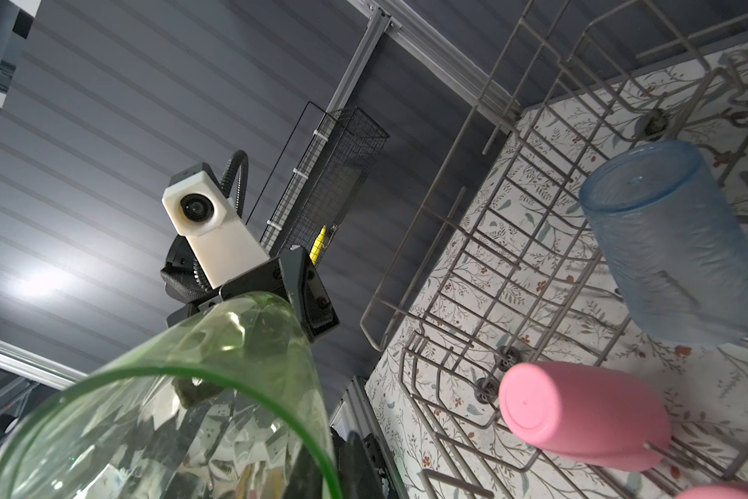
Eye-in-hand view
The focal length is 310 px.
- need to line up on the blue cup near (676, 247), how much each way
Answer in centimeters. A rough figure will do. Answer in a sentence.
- Lining the jaws up with the blue cup near (676, 247) requires a translation of 23 cm to the right and 1 cm up.
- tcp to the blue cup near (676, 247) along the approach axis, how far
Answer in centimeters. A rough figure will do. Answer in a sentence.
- The remaining forward travel before the fingers are even with the blue cup near (676, 247) is 14 cm.
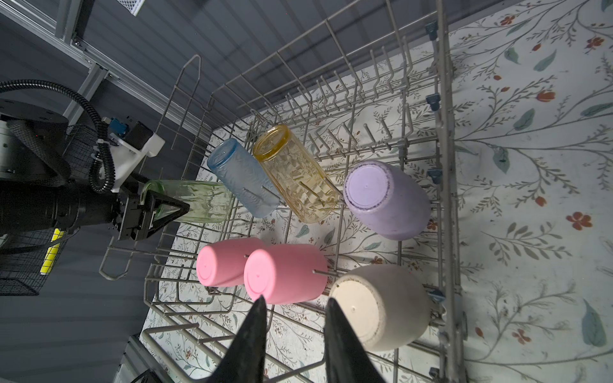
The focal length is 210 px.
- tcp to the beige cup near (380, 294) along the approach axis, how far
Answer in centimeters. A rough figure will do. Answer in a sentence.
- The remaining forward travel before the fingers are even with the beige cup near (380, 294) is 6 cm.
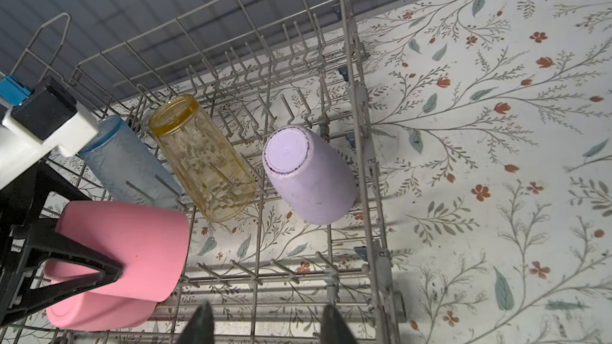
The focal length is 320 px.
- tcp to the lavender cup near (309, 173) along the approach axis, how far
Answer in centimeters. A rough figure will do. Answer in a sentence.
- The remaining forward travel before the fingers are even with the lavender cup near (309, 173) is 18 cm.
